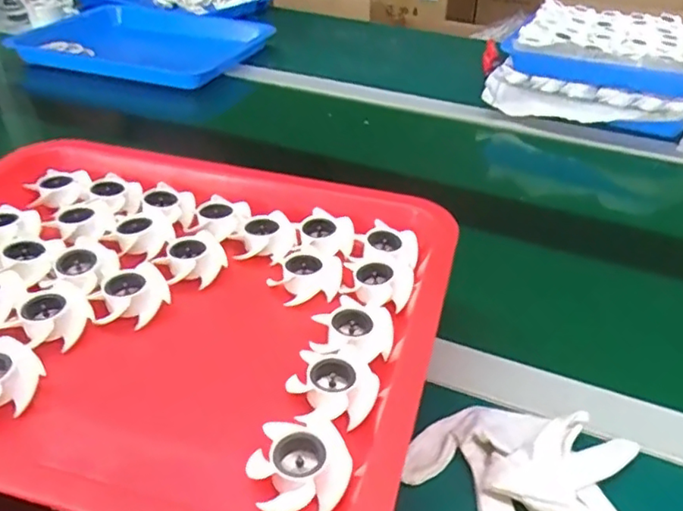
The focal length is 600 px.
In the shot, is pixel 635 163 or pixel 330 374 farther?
pixel 635 163

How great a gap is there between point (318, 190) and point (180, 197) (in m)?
0.098

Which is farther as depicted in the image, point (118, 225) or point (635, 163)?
point (635, 163)

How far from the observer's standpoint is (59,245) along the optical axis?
0.376 m

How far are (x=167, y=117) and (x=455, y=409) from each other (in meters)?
0.602

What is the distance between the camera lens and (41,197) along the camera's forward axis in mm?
431

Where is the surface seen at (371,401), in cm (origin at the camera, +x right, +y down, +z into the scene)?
(1.5, 7.1, 29.4)

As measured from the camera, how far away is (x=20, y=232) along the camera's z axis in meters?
0.384

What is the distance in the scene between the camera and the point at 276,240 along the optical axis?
0.395 meters

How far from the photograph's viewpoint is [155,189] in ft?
1.415

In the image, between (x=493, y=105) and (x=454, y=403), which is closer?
(x=454, y=403)

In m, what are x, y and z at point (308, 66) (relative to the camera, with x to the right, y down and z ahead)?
(-0.057, -0.327, 1.032)

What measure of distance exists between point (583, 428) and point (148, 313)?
0.864 feet

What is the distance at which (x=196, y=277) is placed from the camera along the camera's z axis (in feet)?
1.225

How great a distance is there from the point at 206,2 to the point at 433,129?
63.4cm

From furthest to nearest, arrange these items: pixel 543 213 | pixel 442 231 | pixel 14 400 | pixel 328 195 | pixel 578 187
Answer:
pixel 578 187, pixel 543 213, pixel 328 195, pixel 442 231, pixel 14 400

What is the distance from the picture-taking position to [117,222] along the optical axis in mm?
399

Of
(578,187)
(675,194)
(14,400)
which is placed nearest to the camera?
(14,400)

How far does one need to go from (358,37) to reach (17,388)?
0.910 meters

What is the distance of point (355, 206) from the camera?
41.7 centimetres

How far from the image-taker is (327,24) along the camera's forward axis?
3.388 ft

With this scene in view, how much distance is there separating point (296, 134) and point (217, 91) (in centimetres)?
12.3

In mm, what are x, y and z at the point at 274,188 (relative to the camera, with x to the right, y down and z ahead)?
(-48, -48, 434)
